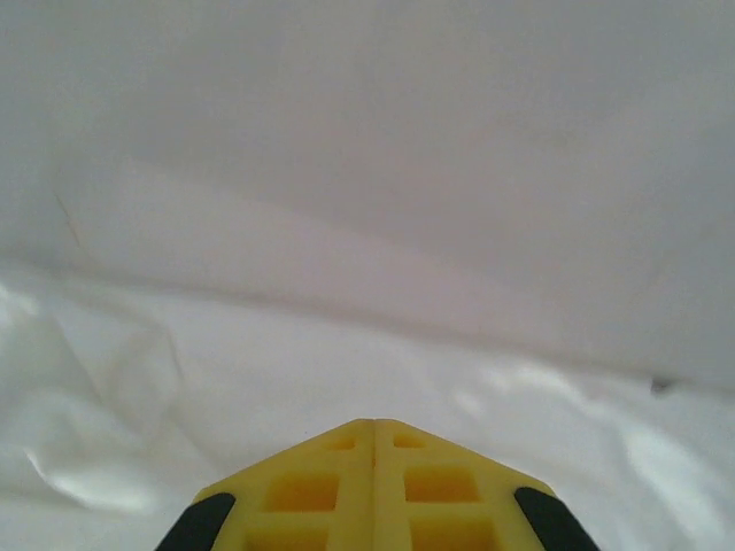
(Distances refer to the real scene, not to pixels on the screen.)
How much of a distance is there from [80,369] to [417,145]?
21.6 centimetres

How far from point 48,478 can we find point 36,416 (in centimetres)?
3.0

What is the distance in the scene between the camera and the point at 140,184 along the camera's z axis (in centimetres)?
22.9

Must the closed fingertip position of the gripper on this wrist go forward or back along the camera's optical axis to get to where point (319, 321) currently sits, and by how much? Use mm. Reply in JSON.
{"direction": "forward", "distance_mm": 155}

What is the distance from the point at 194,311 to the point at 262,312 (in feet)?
0.112

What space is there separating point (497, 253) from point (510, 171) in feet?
0.178

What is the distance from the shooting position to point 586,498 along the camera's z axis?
28.5 centimetres

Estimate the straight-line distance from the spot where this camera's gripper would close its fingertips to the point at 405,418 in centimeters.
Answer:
17.1

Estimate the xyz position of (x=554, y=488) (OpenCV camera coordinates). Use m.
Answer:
(0.116, 0.133, 0.279)

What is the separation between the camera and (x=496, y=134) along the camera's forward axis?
28.8 centimetres

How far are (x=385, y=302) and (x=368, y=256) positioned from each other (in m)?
0.028

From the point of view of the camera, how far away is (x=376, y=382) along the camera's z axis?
0.834 feet

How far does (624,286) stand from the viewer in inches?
12.06

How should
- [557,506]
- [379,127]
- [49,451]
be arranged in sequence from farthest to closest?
[379,127], [49,451], [557,506]

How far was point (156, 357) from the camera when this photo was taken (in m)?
0.225

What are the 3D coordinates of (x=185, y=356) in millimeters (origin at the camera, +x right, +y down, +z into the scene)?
(-93, 41, 229)

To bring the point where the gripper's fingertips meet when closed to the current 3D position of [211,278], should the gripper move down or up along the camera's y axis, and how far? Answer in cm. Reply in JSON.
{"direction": "up", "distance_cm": 3.3}

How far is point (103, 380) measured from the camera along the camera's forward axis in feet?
0.715

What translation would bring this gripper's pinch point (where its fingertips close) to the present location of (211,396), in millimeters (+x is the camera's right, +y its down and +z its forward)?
(-82, 27, 137)

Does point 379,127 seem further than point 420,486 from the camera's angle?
Yes

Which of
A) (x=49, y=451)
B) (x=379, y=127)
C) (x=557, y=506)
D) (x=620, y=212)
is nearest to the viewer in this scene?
(x=557, y=506)

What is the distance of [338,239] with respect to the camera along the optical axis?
25.5 centimetres

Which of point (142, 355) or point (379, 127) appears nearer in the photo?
point (142, 355)

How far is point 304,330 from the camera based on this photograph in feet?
0.807

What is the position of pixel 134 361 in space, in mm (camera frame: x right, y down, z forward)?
(-116, 43, 222)

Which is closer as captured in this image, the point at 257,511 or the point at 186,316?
the point at 257,511

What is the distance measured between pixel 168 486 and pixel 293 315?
0.104 meters
